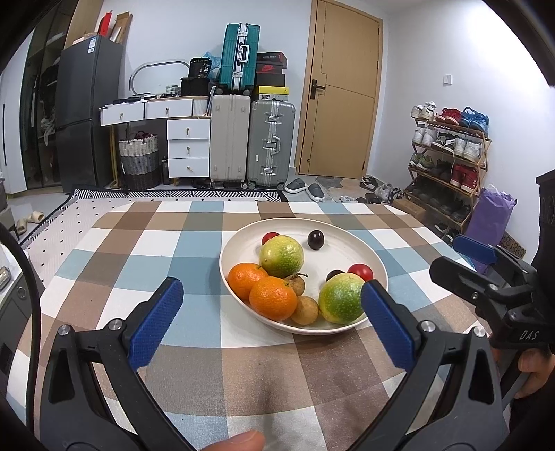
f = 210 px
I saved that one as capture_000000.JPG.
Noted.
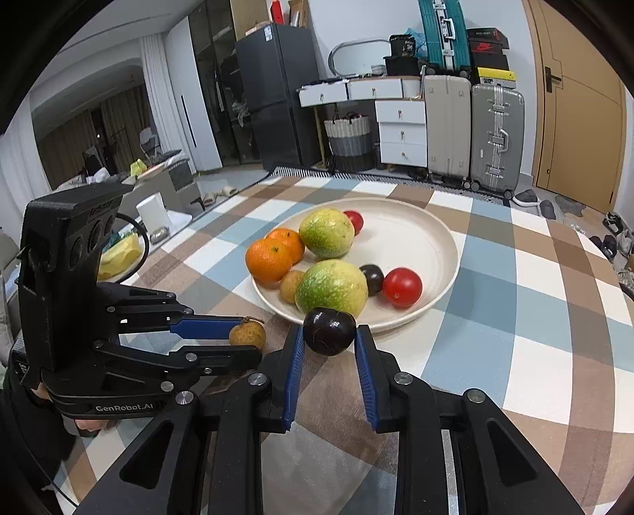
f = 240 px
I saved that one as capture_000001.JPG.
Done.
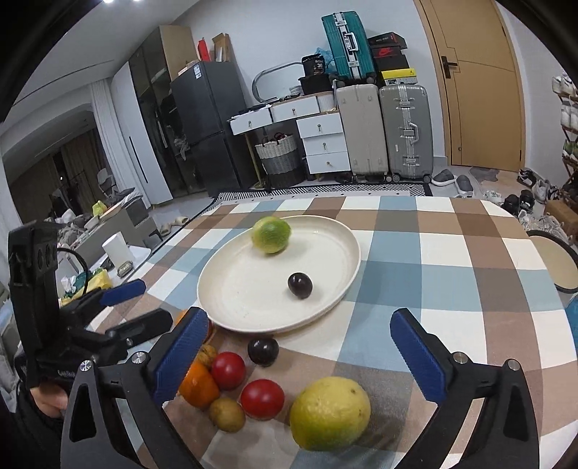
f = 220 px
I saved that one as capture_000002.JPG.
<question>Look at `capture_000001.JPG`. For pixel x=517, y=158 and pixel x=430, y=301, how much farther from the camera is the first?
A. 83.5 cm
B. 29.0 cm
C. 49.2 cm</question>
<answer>A</answer>
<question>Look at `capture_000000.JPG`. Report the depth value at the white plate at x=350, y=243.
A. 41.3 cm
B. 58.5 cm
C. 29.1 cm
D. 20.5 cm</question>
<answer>C</answer>
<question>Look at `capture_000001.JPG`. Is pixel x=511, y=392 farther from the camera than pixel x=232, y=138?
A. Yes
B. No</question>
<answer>B</answer>
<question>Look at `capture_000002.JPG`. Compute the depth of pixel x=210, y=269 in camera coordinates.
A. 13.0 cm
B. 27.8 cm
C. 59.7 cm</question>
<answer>B</answer>
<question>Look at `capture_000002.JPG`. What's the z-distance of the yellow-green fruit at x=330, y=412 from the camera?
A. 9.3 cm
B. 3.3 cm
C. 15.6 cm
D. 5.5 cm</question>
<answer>A</answer>
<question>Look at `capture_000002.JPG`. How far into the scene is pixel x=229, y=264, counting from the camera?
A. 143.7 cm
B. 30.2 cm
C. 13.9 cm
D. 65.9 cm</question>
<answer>B</answer>
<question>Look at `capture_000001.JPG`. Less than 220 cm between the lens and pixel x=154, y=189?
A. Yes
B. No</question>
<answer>A</answer>
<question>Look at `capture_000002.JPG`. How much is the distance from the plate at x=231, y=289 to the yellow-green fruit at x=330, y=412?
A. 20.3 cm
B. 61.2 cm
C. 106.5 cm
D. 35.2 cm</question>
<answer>A</answer>
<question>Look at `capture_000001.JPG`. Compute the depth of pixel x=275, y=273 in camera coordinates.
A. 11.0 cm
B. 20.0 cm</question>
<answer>B</answer>
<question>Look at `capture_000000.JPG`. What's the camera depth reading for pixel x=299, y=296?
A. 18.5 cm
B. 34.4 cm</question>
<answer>A</answer>
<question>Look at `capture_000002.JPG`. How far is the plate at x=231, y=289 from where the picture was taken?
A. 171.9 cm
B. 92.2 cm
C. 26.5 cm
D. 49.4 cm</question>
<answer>C</answer>
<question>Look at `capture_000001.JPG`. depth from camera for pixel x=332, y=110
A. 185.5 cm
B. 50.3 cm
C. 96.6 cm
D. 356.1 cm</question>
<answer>A</answer>
